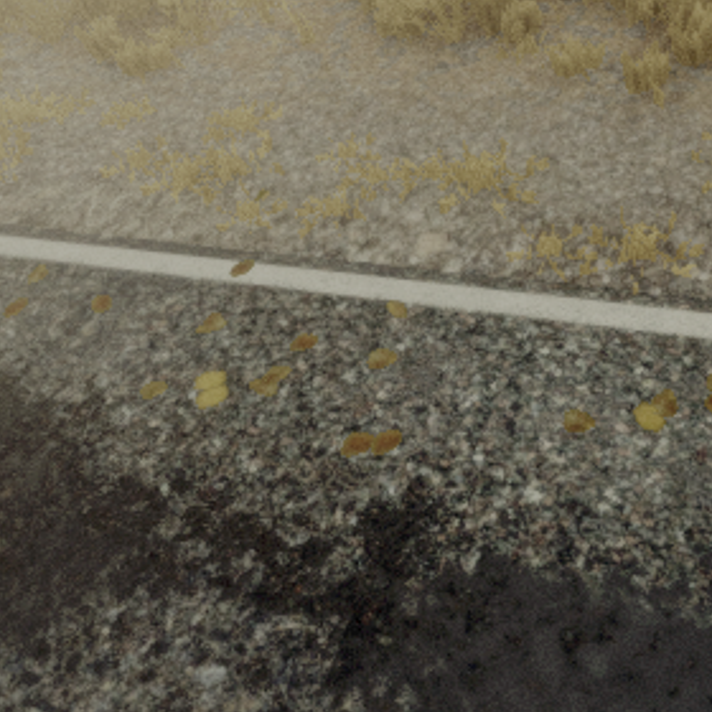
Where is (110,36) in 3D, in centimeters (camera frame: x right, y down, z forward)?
(-204, -270, 688)

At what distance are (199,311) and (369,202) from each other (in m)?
1.23

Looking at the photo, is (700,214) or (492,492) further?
(700,214)

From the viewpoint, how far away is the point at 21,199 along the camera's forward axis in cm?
612

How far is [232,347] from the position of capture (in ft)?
14.8

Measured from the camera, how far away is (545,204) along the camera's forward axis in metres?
4.72

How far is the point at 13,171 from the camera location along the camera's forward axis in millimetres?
6406

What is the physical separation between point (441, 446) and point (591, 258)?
1.37 meters

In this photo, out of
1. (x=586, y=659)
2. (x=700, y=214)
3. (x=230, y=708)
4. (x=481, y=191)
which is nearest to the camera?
(x=586, y=659)

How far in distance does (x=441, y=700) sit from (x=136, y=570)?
55.8 inches

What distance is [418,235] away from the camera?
4821 millimetres

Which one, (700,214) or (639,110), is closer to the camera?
(700,214)

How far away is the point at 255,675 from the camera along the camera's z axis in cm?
342

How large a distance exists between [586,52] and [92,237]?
3506 millimetres

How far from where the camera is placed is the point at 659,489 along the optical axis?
11.0 ft

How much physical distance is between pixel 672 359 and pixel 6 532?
3074 mm

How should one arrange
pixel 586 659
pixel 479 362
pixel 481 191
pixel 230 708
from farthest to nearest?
pixel 481 191 → pixel 479 362 → pixel 230 708 → pixel 586 659

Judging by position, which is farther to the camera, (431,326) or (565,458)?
(431,326)

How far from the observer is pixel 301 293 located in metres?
4.62

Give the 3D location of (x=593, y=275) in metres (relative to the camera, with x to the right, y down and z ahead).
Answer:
(1.29, -0.43, 4.26)

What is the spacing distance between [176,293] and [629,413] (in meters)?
2.63

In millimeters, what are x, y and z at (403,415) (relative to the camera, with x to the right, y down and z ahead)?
(240, 250, 3923)

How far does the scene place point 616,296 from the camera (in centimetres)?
406
